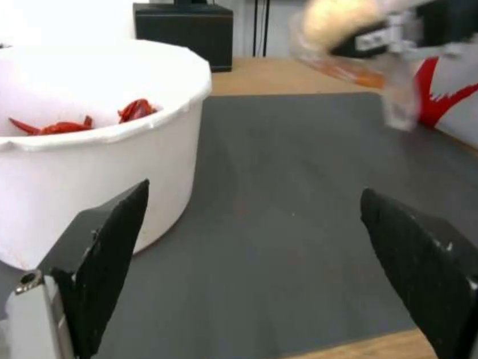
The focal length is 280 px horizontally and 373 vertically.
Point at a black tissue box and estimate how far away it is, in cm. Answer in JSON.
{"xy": [199, 27], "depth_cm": 57.6}
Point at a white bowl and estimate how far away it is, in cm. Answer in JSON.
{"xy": [24, 185], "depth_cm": 17.6}
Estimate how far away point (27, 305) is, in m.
0.069
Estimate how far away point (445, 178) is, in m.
0.335
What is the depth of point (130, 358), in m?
0.169
